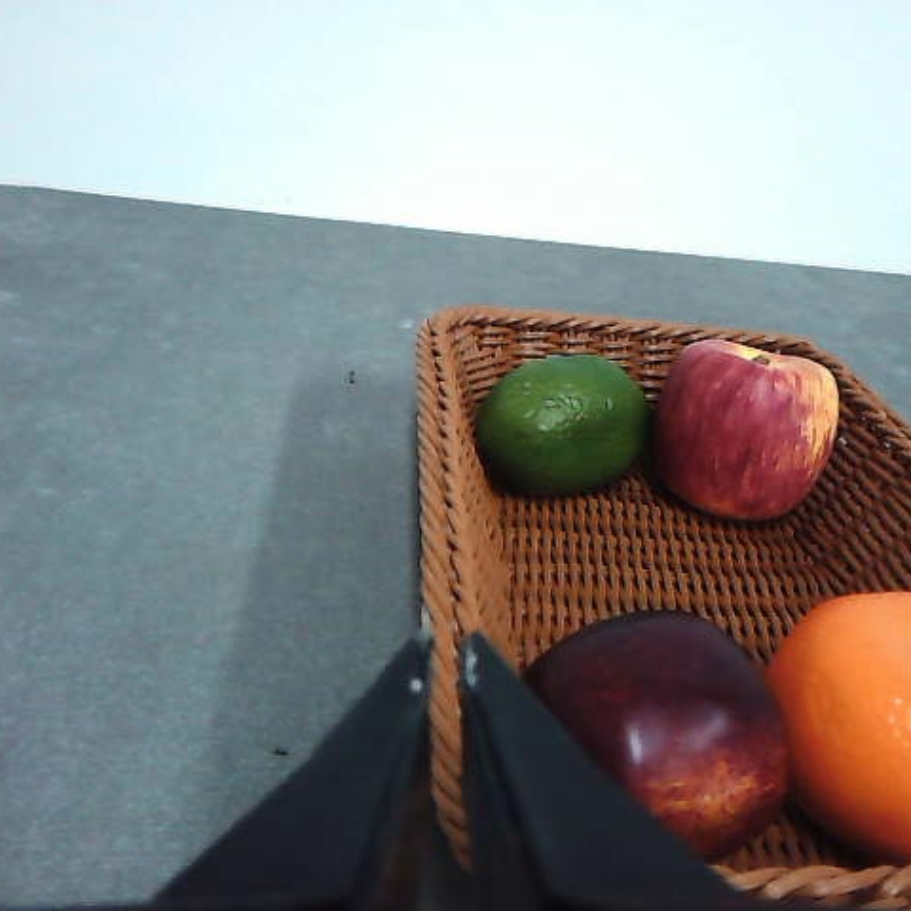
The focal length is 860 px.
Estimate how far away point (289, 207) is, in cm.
70.6
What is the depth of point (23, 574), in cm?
30.9
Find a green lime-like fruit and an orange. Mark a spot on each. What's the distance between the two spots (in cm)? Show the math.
Green lime-like fruit: pixel (564, 422), depth ≈ 33.6 cm
Orange: pixel (906, 691), depth ≈ 20.9 cm
Difference in the image plane ≈ 9.6 cm
Depth difference = 33.6 − 20.9 = 12.7 cm
Total distance = √(difference in the image plane² + depth difference²) = √(9.6² + 12.7²) = 15.9 cm
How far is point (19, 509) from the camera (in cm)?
34.0
